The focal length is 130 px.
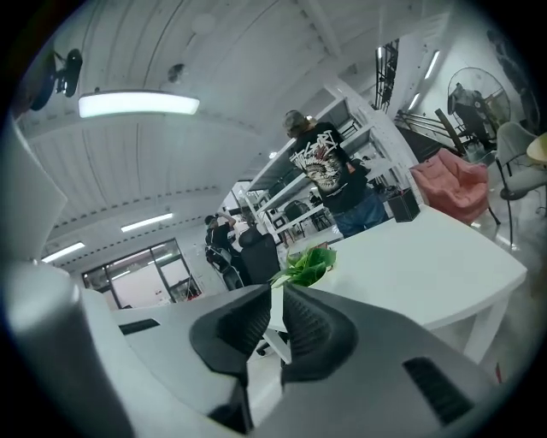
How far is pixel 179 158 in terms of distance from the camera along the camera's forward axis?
1945 millimetres

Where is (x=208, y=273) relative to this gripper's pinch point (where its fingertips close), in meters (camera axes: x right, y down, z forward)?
(-2.362, 1.739, 3.877)

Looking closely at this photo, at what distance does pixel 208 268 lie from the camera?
4036mm

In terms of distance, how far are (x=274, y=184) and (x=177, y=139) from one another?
179.1cm

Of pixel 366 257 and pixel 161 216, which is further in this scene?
pixel 161 216

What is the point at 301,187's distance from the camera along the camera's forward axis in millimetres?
2220

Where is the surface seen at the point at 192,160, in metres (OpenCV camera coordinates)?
(-1.707, -1.224, 2.188)

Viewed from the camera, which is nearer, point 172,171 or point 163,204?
point 172,171

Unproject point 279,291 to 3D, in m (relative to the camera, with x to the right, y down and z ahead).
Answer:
(0.010, 0.339, 0.583)

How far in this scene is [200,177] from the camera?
280.6cm

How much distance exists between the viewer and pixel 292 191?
206.0cm

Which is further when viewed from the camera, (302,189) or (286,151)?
(302,189)

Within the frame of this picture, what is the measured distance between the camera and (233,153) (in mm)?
2718

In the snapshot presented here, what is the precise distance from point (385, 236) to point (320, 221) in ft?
14.74

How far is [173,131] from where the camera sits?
1394 millimetres

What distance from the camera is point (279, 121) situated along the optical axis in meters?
2.18

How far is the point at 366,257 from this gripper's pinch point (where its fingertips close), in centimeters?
48.5

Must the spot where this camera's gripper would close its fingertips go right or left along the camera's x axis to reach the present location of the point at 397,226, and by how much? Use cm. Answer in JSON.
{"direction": "right", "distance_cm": 55.0}

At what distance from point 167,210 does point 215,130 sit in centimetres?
268.9

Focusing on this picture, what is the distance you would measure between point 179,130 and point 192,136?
0.902ft

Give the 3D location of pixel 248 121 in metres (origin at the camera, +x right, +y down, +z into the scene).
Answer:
(-0.560, -1.891, 2.077)

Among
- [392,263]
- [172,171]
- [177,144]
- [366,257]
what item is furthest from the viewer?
[172,171]

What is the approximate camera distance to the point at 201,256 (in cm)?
406.0

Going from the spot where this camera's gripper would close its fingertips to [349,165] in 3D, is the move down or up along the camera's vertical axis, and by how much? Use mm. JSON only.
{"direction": "up", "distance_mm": 440}

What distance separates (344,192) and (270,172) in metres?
1.48

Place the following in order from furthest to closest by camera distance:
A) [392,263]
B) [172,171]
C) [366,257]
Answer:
1. [172,171]
2. [366,257]
3. [392,263]

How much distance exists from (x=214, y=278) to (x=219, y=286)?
1.051 feet
